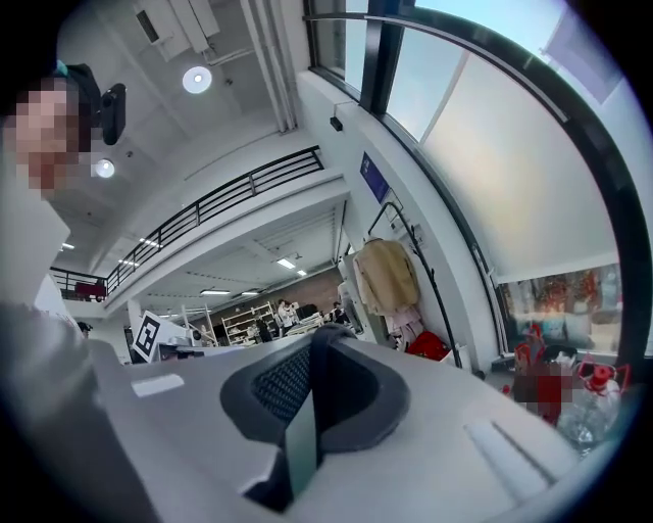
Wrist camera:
Operator: Along the viewing direction, how far away is the point at [210, 326]? Tell me briefly.
Robot: 8.8 feet, roughly.
Operator: How far is the coat rack at [413, 239] to the point at [414, 207]? Tell me briefly.
Robot: I'd say 1.0 feet.
Operator: Checking: how far is the point at [414, 207] from my camera right now? Tell me briefly.
Robot: Somewhere near 3.4 feet.
Operator: closer to camera: the point at [329, 218] or the coat rack at [413, 239]? Tell me briefly.
Robot: Should be the coat rack at [413, 239].
Operator: For this image, determine the depth of the point at [219, 179]. Tell me briefly.
Robot: Maybe 9.0 feet.
Operator: camera to the point at [241, 299] distance pls
Tell me briefly.
Robot: 19.9 feet or so.
Operator: What's the as-the-crow-flies distance from the point at [219, 179] to the point at [332, 211]? Tell me briefly.
Robot: Best guess: 8.5 feet.
